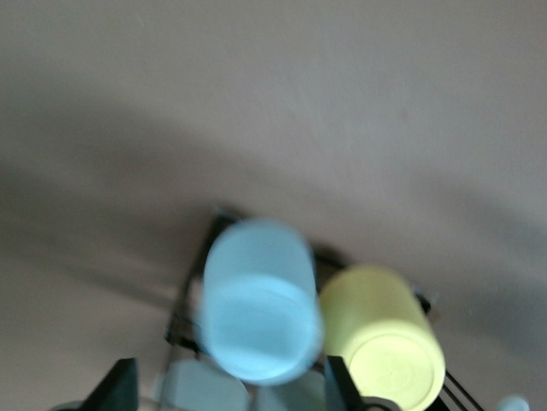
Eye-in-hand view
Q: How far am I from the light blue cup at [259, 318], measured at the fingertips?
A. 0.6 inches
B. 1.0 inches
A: B
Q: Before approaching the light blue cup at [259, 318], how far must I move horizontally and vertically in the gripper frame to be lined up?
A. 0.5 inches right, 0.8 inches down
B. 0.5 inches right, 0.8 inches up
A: B
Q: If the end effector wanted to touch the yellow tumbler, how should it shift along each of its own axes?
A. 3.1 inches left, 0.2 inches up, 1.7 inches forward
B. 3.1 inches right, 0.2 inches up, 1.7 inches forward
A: B
